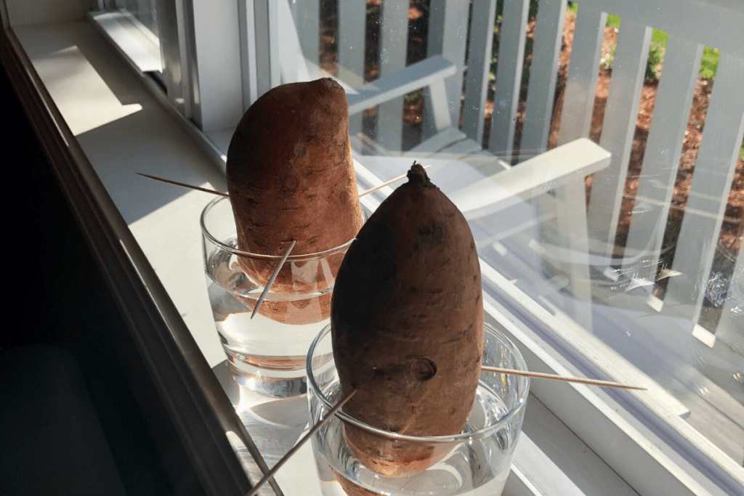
<question>How much does the clear drinking glass near (280, 311) measure along its longest side in mm? A rough figure will do.</question>
<answer>Approximately 108 millimeters.</answer>
<question>What is the maximum extent of the glass tumbler rim near (423, 438) in mm? A rough figure will do.</question>
<answer>It comes to about 84 millimeters.</answer>
<question>Which one is more distant from the lens: the light brown sweet potato near (409, 324) or the clear drinking glass near (280, 311)?</question>
<answer>The clear drinking glass is farther.</answer>
<question>Find the depth of the glass tumbler rim near (423, 438). [mm] A rough figure will do.</question>
<answer>Its depth is about 379 millimeters.</answer>
